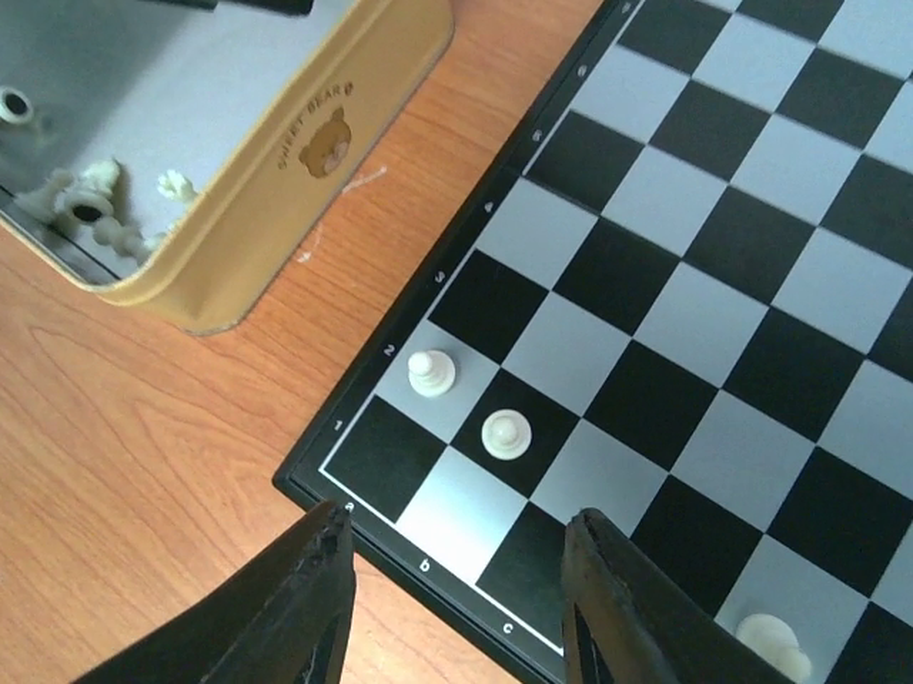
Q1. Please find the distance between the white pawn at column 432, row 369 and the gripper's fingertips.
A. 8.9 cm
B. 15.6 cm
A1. A

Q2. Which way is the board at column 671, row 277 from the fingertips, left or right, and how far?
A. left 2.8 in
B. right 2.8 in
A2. B

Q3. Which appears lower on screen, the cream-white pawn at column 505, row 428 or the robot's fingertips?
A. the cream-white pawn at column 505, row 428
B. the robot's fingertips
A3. B

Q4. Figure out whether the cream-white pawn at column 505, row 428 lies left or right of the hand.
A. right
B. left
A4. A

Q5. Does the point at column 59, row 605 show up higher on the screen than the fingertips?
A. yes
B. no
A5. B

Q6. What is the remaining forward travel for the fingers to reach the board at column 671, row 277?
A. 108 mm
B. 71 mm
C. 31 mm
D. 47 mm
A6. A

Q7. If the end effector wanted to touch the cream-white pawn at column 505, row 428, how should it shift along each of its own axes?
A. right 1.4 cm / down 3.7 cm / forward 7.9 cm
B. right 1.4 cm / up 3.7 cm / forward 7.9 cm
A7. A

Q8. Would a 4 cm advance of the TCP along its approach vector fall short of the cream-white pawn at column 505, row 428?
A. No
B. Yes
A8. B

